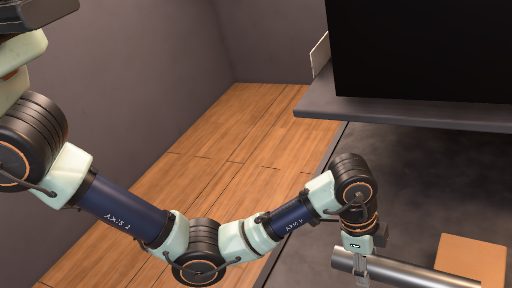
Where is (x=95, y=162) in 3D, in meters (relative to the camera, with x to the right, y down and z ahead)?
(-1.008, 0.116, 2.463)

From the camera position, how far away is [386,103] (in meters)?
1.067

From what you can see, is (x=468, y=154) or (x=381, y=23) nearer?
(x=381, y=23)

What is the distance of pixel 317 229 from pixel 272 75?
256.9 centimetres

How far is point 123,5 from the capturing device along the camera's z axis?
2.525 m

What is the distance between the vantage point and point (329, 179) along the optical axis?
0.641 meters

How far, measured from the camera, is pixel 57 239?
2.288m

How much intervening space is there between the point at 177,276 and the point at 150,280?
1484mm

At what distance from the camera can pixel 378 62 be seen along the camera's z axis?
99.5 cm

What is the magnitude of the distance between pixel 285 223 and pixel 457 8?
596 millimetres

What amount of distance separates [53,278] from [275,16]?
7.826 ft

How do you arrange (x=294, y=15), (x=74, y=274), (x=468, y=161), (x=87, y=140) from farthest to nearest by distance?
(x=294, y=15), (x=87, y=140), (x=74, y=274), (x=468, y=161)

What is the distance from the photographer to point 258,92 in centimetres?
348.0

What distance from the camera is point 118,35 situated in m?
2.515

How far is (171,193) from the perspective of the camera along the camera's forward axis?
258.6 cm

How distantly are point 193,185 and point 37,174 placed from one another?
82.10 inches

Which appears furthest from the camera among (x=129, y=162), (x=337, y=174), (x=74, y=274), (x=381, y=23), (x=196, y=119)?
(x=196, y=119)

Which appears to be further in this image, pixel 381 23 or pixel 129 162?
pixel 129 162

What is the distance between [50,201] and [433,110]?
0.876 meters

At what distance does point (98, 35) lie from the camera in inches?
93.95

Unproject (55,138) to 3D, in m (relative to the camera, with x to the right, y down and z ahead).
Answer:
(-0.289, -0.008, 0.566)

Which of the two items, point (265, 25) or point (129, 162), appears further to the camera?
point (265, 25)

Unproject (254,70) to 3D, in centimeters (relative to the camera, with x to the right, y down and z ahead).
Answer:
(-1.4, -66.7, 355.9)
